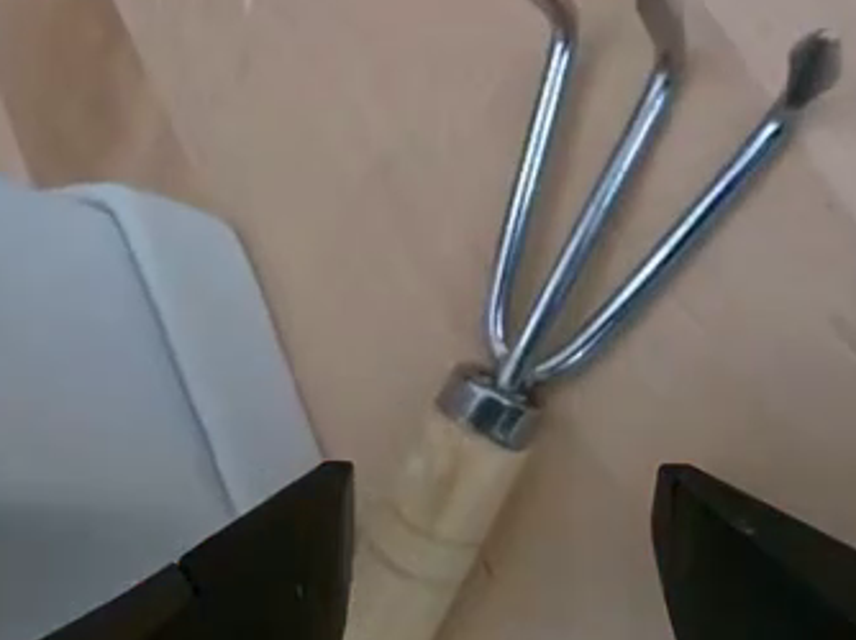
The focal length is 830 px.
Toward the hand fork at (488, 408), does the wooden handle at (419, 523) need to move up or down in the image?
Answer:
Up.
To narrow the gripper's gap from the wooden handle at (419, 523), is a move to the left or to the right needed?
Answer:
Left.
